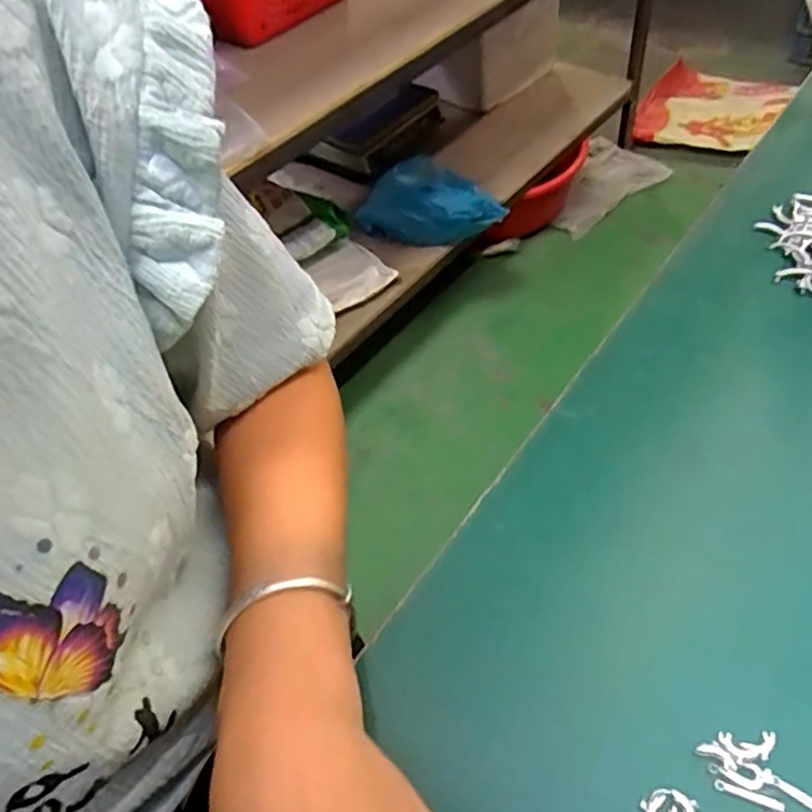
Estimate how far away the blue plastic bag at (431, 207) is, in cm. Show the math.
Endpoints: (356, 210), (508, 210)
Physical size ~ 29.8 cm
Size in pixels = 508 - 356 = 152 px
Focal length ~ 640 px
Distance = focal length * physical size / size in pixels = 640 * 29.8 / 152 = 125.5 cm
